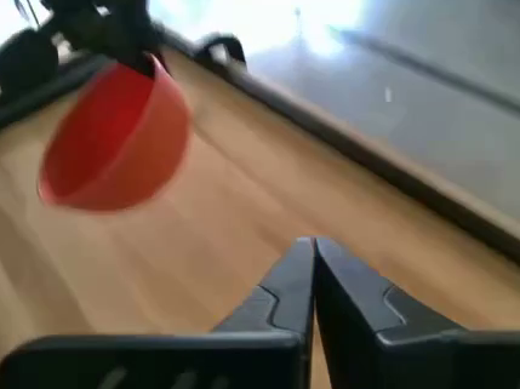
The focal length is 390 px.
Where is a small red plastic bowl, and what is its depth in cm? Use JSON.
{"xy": [132, 165], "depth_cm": 28.4}
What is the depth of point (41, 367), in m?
0.04
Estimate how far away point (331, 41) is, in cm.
224.0
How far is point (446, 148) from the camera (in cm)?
161.3
